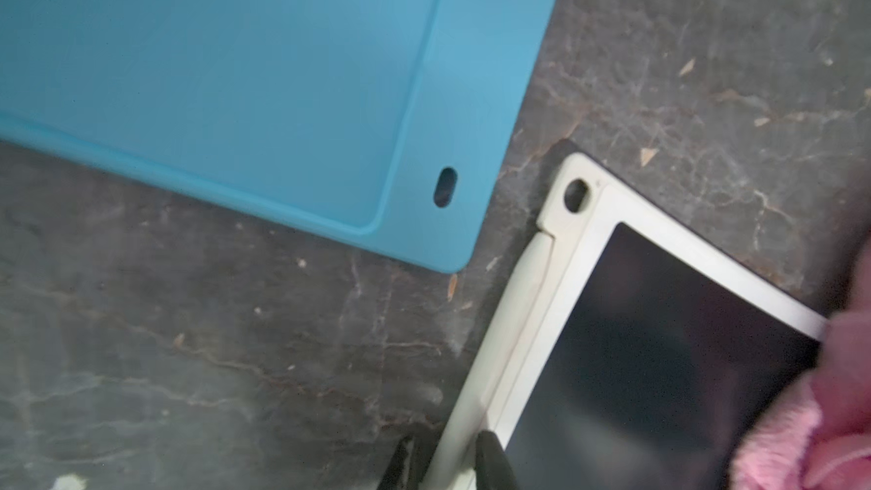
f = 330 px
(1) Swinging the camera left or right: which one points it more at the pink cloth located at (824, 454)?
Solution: Right
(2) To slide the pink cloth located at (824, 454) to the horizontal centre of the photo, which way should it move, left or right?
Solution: Left
